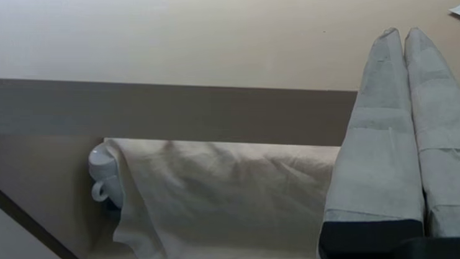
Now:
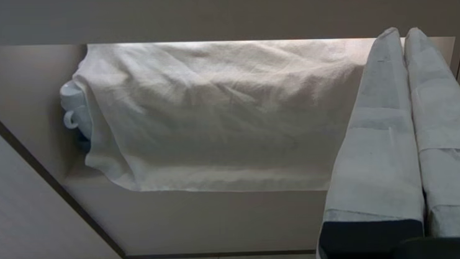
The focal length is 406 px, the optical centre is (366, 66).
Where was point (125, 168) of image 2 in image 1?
[157, 246]
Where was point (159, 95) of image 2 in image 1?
[202, 168]
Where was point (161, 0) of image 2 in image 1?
[227, 103]
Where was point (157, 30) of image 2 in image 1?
[218, 134]
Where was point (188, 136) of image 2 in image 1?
[233, 214]
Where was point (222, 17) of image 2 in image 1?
[305, 125]
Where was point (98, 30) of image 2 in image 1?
[142, 128]
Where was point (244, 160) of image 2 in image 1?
[297, 247]
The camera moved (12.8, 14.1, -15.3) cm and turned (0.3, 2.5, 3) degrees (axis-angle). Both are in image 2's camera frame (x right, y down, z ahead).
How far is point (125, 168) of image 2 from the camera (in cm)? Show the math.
Same point in image 1: (157, 246)
Lens distortion: small
Corrected for the turn = (157, 246) rotated by (-0.3, -2.5, -3) degrees = (144, 264)
Disparity in y = 264 - 168 = 96 px
Pixels from centre = 264 - 66 = 198 px
Depth = (focal length × move down - pixels from centre × move ahead) / disparity = (406 × 14.1 - 198 × (-15.3)) / 96 = (5724.6 - (-3029.4)) / 96 = 8754 / 96 = 91.2 cm
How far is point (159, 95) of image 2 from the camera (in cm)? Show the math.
Same point in image 1: (202, 168)
Lens distortion: small
Corrected for the turn = (202, 168) rotated by (-0.3, -2.5, -3) degrees = (187, 181)
Disparity in y = 181 - 95 = 86 px
Pixels from centre = 181 - 66 = 115 px
Depth = (focal length × move down - pixels from centre × move ahead) / disparity = (406 × 14.1 - 115 × (-15.3)) / 86 = (5724.6 - (-1759.5)) / 86 = 7484.1 / 86 = 87.0 cm
